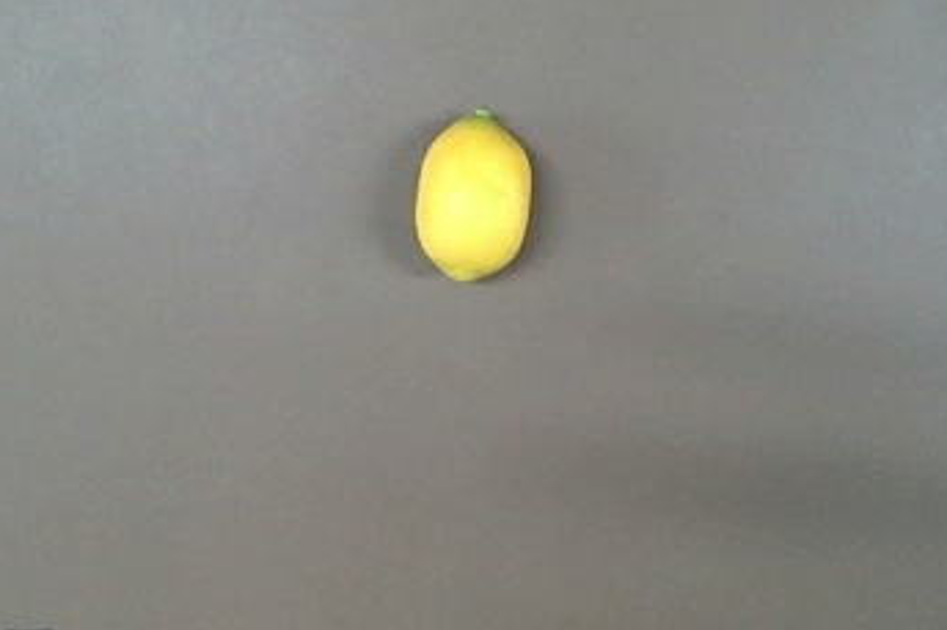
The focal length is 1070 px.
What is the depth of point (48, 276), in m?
0.622
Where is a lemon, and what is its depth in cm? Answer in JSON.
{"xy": [472, 210], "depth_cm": 55.9}
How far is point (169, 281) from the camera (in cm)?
62.2
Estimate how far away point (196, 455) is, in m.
0.634
